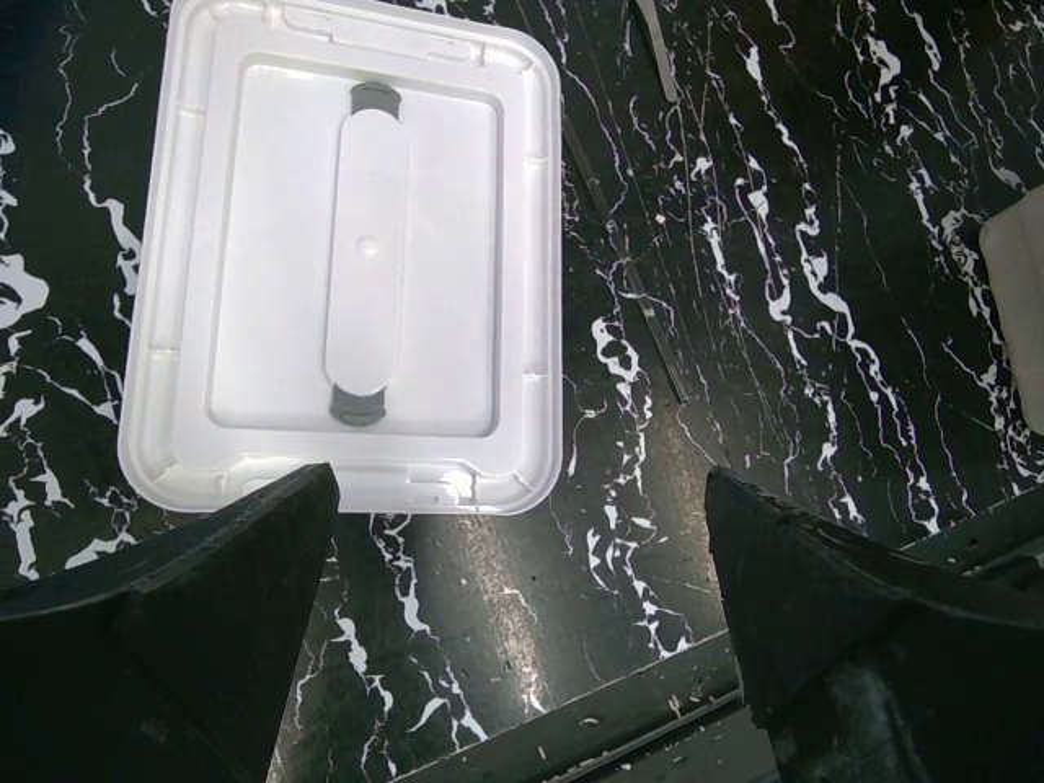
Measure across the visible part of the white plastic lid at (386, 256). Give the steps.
True span ≈ 22.0 cm
Edge pixels: (145, 253), (560, 259)
Apparent span = √((560 − 145)² + (259 − 253)²) = 415 px
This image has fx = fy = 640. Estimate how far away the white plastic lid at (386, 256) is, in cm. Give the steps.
Depth = focal length × true span / apparent span = 640 × 22.0 / 415 = 33.9 cm
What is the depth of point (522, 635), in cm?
34.6
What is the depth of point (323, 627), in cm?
32.0
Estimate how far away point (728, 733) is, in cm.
36.7
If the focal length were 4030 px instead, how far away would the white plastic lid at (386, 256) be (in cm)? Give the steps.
Depth = focal length × true span / apparent span = 4030 × 22.0 / 415 = 213.6 cm
